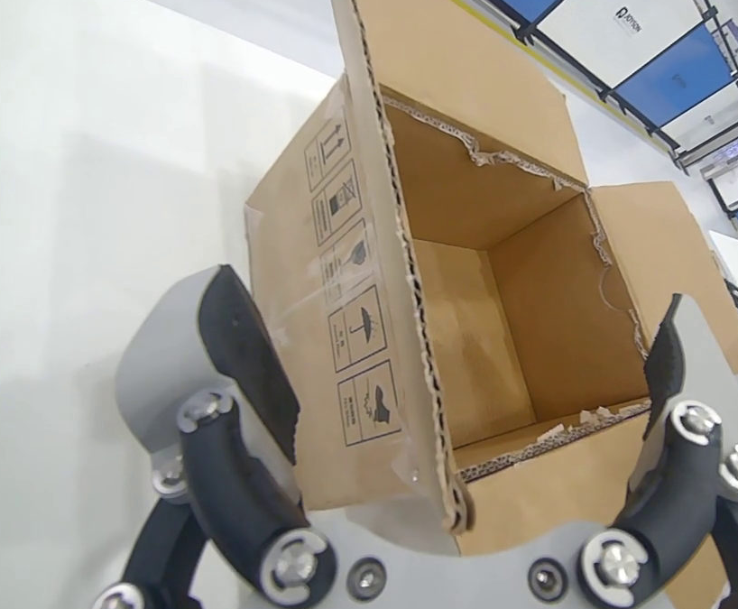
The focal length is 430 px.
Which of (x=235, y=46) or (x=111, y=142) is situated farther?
(x=235, y=46)

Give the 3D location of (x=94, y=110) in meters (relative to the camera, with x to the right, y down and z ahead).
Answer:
(-0.195, -0.138, 0.332)

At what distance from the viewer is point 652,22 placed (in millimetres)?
2749

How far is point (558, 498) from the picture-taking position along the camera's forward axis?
224 mm

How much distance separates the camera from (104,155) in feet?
1.07

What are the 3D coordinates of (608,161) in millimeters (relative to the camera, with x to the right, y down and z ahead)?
(1809, -1099, 2957)

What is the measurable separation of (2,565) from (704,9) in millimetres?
4363

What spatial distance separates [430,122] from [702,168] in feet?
22.24

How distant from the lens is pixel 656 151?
4089mm

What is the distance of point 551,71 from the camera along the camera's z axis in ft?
9.48

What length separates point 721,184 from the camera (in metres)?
5.22

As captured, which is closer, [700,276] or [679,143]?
[700,276]

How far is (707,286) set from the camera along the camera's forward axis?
0.40m

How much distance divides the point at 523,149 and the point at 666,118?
5130 millimetres

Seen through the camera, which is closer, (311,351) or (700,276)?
(311,351)

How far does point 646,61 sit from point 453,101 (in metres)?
4.12

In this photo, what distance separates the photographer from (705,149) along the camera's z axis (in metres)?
4.59
